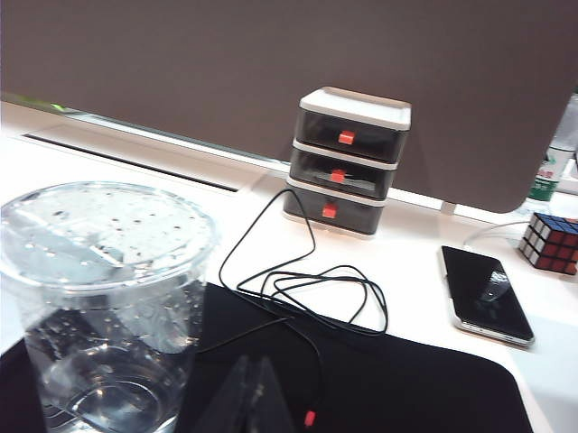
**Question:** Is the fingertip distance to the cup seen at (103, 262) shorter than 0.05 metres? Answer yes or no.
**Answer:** no

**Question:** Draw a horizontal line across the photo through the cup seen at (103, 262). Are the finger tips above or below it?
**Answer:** below

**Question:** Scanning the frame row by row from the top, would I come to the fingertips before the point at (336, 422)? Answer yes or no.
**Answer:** yes

